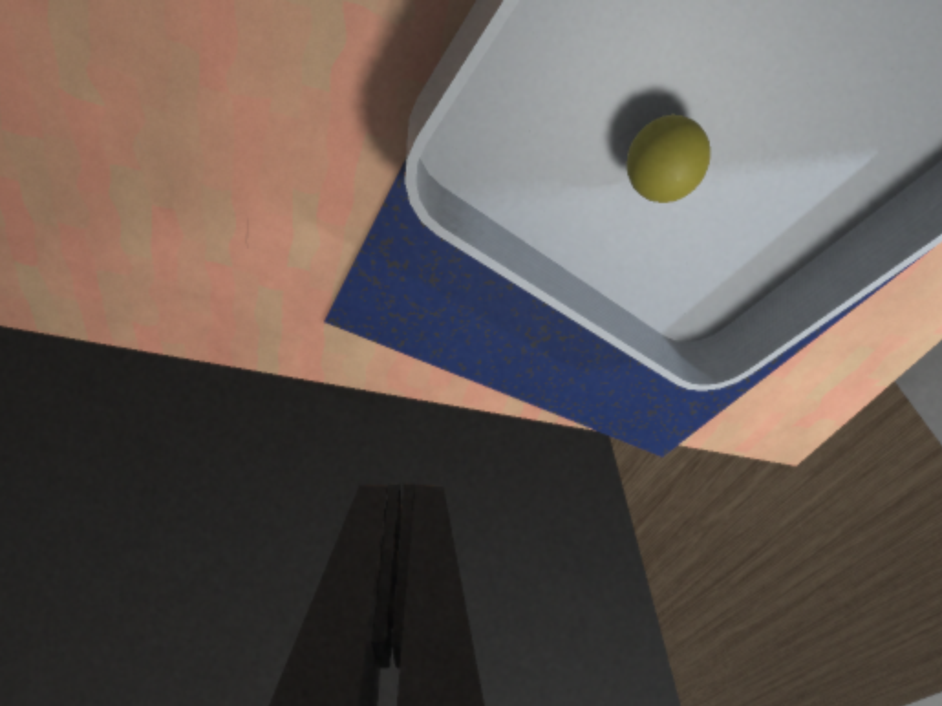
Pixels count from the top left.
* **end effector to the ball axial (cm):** 21.5
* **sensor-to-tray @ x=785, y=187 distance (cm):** 33.0
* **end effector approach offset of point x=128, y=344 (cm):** 25.1
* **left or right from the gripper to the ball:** right
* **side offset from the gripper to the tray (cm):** right: 19.3
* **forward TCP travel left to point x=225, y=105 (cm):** 24.9
